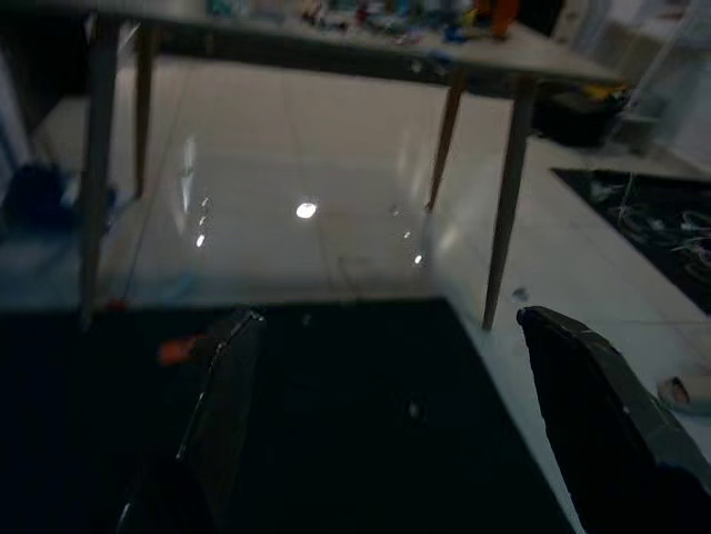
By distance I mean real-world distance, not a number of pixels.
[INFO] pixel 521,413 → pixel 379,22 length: 89 centimeters
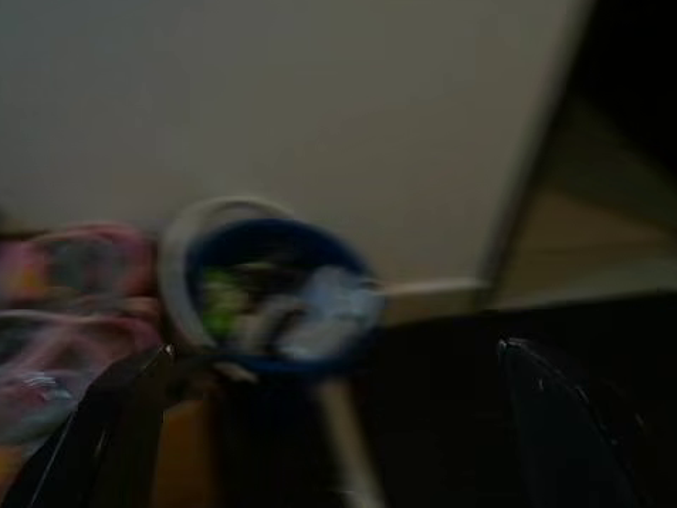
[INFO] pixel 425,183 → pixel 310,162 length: 20 centimeters
